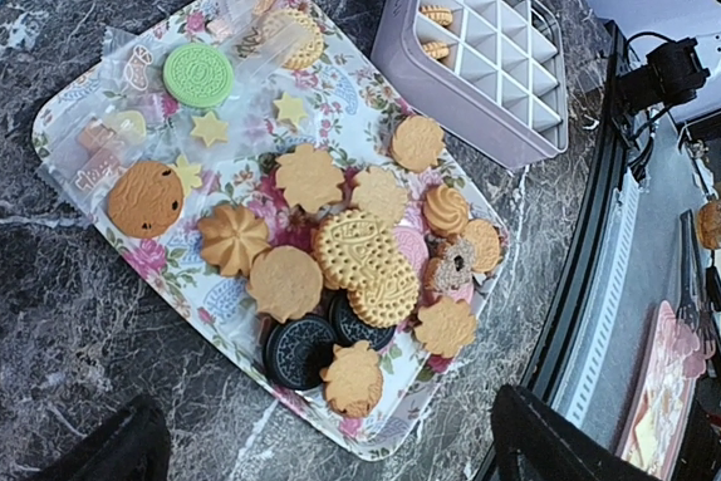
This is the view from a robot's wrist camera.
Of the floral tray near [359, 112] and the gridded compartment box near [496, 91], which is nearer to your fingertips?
the floral tray

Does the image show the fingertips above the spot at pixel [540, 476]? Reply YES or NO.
YES

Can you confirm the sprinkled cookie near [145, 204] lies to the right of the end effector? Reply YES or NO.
NO

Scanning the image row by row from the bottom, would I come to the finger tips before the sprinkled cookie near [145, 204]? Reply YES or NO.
YES

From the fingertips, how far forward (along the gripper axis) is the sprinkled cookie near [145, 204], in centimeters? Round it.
13 cm

